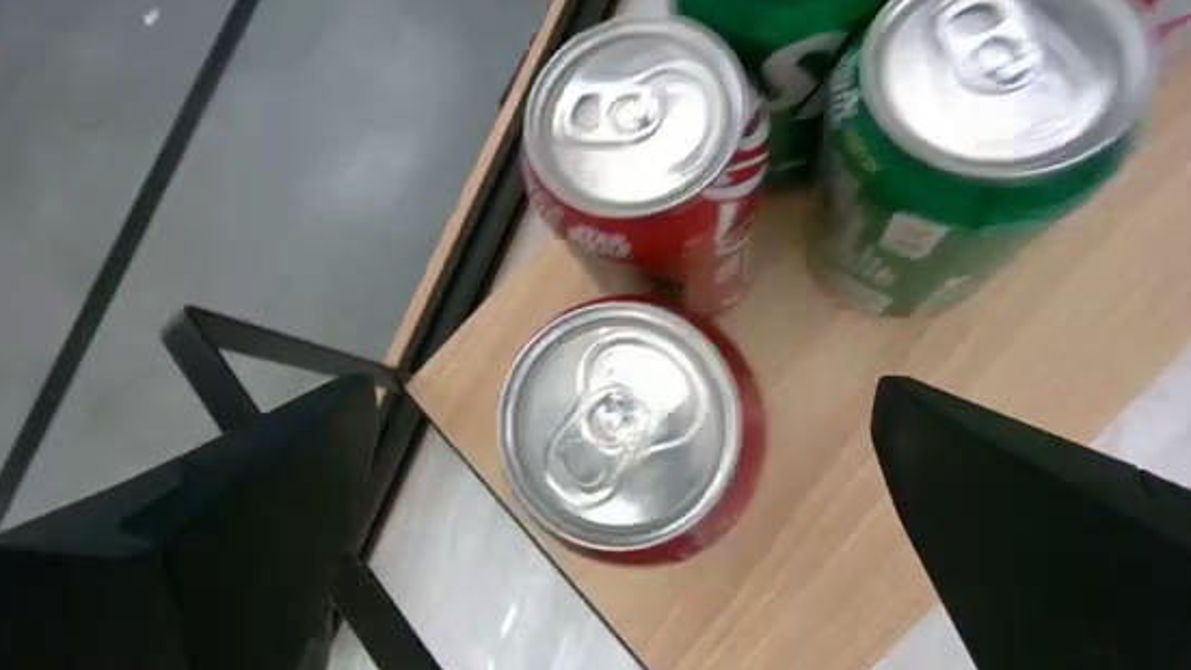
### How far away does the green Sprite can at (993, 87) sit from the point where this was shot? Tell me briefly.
Looking through the camera, the green Sprite can at (993, 87) is about 146 mm away.

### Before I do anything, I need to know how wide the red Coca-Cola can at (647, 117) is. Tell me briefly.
In reality, the red Coca-Cola can at (647, 117) is 60 mm wide.

